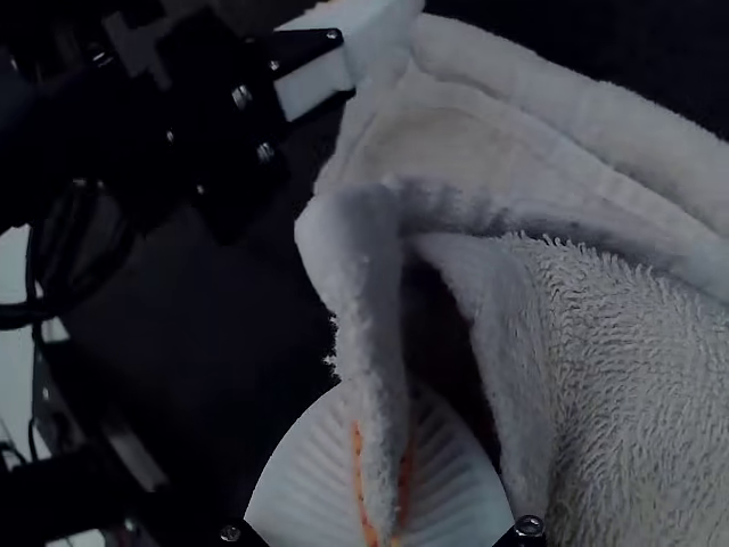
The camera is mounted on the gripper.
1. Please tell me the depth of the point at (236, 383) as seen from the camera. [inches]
The camera is 13.6 inches from the point at (236, 383).
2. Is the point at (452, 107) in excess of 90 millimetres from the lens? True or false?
true
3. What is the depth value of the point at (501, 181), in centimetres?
I'd estimate 20.6 centimetres.
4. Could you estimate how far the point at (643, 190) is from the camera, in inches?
It's roughly 7.0 inches from the lens.
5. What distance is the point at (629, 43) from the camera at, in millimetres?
Close to 192 millimetres.
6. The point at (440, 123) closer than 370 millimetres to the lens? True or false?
true
